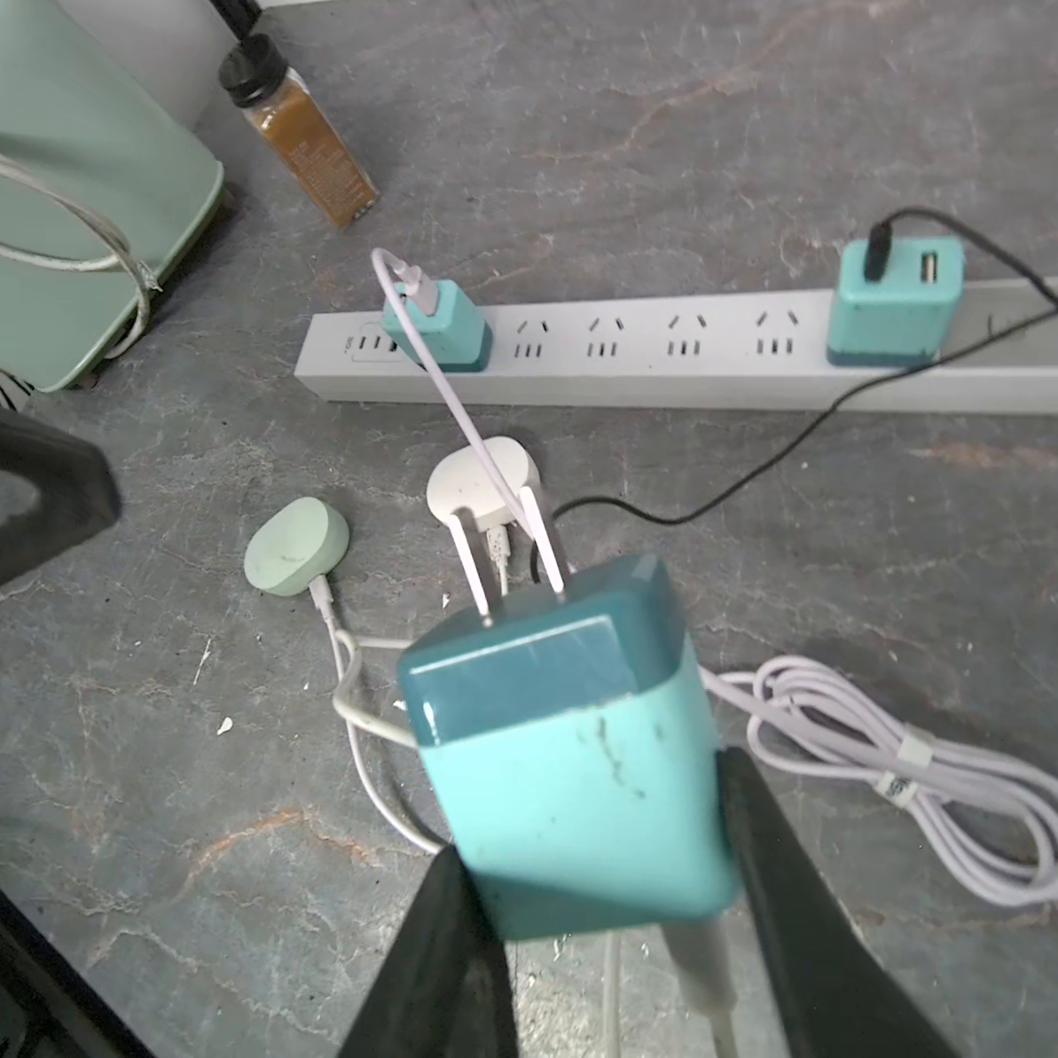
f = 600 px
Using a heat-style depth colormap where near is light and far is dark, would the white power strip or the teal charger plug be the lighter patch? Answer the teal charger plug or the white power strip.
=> the teal charger plug
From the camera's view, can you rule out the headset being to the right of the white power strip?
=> yes
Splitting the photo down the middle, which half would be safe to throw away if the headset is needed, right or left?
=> right
